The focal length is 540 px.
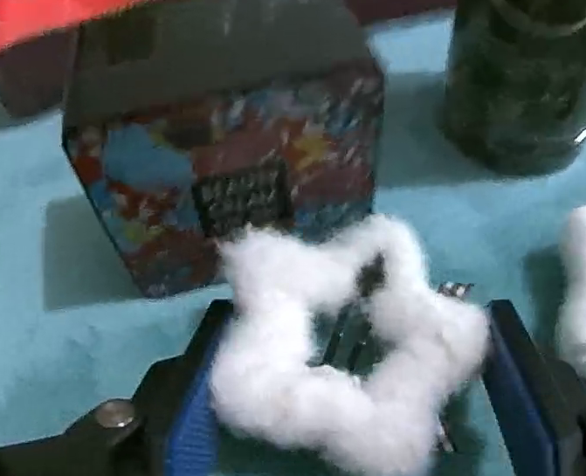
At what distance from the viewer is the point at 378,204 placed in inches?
6.40

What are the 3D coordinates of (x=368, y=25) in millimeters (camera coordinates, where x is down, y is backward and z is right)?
(-94, -222, 33)

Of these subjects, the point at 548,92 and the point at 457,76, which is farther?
the point at 457,76

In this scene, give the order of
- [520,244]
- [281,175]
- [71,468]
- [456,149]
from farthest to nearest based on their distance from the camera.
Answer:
[456,149] → [520,244] → [281,175] → [71,468]

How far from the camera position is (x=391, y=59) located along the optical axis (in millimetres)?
208

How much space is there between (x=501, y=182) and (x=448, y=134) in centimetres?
2.6

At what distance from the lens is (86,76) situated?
105 millimetres

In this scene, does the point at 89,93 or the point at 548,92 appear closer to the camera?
the point at 89,93

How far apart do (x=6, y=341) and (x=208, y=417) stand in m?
0.081

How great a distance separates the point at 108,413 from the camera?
0.268ft

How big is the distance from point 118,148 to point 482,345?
0.276ft

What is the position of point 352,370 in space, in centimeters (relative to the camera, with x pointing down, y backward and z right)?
(3.2, -12.4, 1.4)

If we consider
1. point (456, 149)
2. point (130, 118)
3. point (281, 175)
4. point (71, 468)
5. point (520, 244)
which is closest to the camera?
point (71, 468)

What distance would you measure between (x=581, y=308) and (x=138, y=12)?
130 mm

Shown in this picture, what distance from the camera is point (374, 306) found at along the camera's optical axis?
116 millimetres

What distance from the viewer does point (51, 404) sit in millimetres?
129

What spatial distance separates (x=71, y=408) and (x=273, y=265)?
2.71 inches

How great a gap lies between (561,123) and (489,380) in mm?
88

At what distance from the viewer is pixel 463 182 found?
166mm

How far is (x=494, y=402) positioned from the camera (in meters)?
0.103

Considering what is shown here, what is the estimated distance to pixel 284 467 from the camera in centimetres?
11.8

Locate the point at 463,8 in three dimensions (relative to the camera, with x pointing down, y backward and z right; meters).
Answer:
(-0.068, -0.143, 0.050)

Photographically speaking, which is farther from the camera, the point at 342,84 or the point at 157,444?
the point at 342,84
